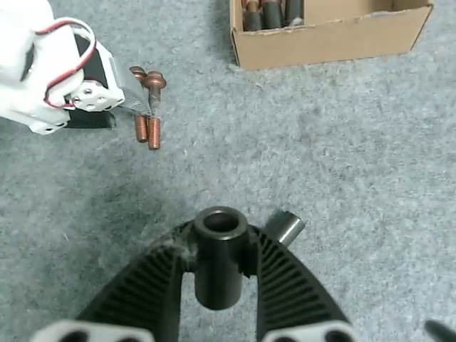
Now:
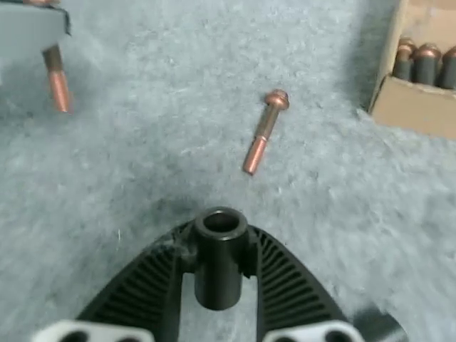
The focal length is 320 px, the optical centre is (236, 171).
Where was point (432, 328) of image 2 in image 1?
[322, 210]
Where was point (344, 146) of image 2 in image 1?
[228, 98]
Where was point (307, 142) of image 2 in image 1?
[198, 106]
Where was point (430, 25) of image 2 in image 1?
out of view
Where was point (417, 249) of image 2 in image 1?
[299, 157]
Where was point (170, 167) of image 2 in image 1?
[91, 168]
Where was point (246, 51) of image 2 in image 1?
[125, 44]
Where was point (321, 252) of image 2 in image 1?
[231, 187]
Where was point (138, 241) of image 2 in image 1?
[84, 236]
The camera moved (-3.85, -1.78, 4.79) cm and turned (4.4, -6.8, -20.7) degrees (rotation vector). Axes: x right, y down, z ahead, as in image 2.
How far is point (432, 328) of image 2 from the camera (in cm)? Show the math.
In image 1: (322, 210)
Lens distortion: small
Without the rotation = (322, 210) rotated by (-4.4, 6.8, 20.7) degrees = (340, 273)
Shift in x = 340 − 432 = -92 px
Pixels from centre = 340 − 236 = 104 px
Depth = (focal length × move right − pixels from centre × move ahead) / shift = (320 × (-3.85) − 104 × 4.79) / (-92) = (-1232 − 498.16) / (-92) = -1730.16 / (-92) = 18.8 cm
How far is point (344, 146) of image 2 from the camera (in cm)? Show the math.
In image 1: (228, 98)
Lens distortion: small
Without the rotation = (228, 98) rotated by (-4.4, 6.8, 20.7) degrees = (287, 131)
Shift in x = 287 − 344 = -57 px
Pixels from centre = 287 − 236 = 51 px
Depth = (focal length × move right − pixels from centre × move ahead) / shift = (320 × (-3.85) − 51 × 4.79) / (-57) = (-1232 − 244.29) / (-57) = -1476.29 / (-57) = 25.9 cm
